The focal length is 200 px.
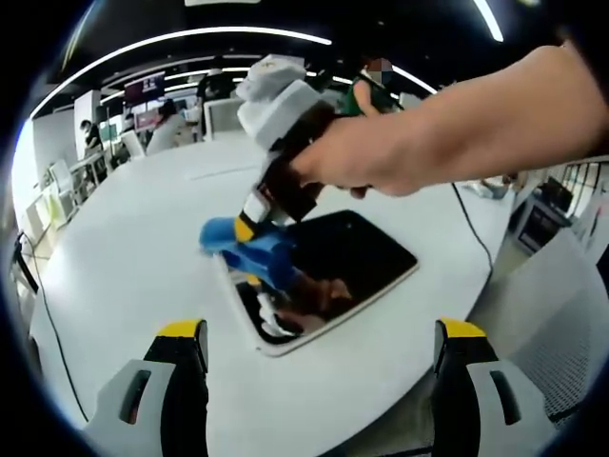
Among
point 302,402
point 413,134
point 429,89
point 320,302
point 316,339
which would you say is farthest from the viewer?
point 429,89

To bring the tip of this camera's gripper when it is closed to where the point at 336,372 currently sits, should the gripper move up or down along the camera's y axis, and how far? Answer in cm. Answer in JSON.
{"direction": "down", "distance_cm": 6.8}

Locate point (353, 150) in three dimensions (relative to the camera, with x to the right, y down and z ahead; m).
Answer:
(0.024, -0.053, 0.121)

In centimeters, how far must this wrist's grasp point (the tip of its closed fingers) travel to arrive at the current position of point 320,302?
7.9

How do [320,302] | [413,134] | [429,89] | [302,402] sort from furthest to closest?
[429,89] > [320,302] > [302,402] > [413,134]

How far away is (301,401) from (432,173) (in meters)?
0.190

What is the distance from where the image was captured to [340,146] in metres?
0.126

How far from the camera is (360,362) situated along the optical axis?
0.493ft

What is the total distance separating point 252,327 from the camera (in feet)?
0.549

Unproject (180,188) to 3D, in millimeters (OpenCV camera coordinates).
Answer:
(-328, -109, 403)

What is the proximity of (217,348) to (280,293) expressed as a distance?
0.289 feet

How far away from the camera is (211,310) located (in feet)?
0.578

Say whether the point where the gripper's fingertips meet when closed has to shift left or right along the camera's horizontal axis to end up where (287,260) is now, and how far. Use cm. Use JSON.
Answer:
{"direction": "left", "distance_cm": 2.8}

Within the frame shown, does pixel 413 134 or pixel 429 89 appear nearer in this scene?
pixel 413 134

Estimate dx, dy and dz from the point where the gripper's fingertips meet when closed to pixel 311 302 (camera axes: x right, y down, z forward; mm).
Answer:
(-1, 21, 75)

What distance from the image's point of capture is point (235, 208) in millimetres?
340

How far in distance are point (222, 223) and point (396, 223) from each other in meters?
0.289

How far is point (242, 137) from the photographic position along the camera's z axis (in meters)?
0.941

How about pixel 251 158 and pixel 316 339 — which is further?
pixel 251 158

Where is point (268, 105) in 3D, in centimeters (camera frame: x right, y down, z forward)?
(-3.5, -9.7, 12.9)

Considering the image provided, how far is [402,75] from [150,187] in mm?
6050

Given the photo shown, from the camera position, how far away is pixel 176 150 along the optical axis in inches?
29.42

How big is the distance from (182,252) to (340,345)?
0.763 feet

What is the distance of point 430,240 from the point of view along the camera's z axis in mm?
317

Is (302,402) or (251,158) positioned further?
(251,158)

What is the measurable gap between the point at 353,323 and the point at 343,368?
0.165ft

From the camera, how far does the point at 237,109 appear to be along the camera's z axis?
1.352 m
